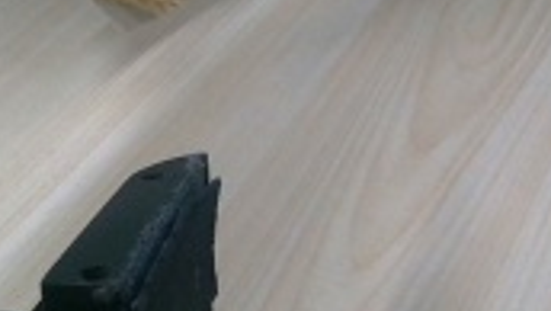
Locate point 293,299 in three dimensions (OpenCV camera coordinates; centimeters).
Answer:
(0.5, 3.6, 17.2)

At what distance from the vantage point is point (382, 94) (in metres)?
0.21

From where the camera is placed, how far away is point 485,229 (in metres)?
0.18

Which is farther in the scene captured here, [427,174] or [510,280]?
[427,174]

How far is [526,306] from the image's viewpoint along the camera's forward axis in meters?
0.17

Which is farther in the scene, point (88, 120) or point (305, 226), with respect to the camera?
point (88, 120)

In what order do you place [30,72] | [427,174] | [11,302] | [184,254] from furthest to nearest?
[30,72] → [427,174] → [11,302] → [184,254]

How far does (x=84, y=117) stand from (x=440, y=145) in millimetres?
103

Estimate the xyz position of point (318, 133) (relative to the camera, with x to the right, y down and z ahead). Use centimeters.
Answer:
(1.3, -0.6, 20.3)

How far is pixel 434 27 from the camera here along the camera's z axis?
23.0 centimetres

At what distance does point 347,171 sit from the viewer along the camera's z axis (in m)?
0.20

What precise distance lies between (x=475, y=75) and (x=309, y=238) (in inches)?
3.18

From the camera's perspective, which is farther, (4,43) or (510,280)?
(4,43)

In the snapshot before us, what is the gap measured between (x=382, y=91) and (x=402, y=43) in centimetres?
2.3

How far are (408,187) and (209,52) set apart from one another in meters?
0.08

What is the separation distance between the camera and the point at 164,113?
0.21m

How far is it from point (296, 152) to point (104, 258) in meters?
0.13

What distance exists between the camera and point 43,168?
19.5 centimetres

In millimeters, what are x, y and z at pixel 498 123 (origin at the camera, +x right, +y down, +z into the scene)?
(68, -10, 206)

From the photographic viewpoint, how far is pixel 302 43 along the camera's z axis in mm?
225

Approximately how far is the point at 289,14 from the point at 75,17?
68mm

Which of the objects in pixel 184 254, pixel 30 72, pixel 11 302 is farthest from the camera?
pixel 30 72

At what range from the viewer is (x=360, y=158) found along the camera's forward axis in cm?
19.7
